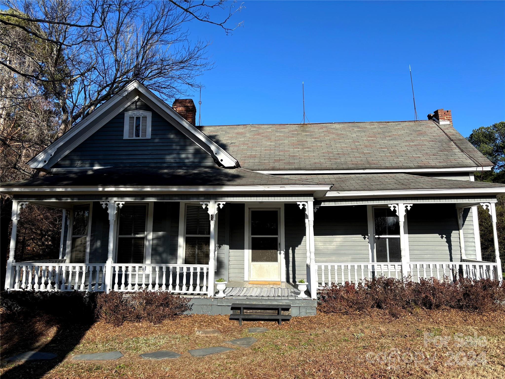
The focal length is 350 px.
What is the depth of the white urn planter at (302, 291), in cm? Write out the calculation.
Opposite edges: (302, 282), (302, 298)
Physical size ≈ 37.9 cm
Apparent size = 298 - 282 = 16 px
Distance = focal length · physical size / apparent size = 350 · 37.9 / 16 = 829.1 cm
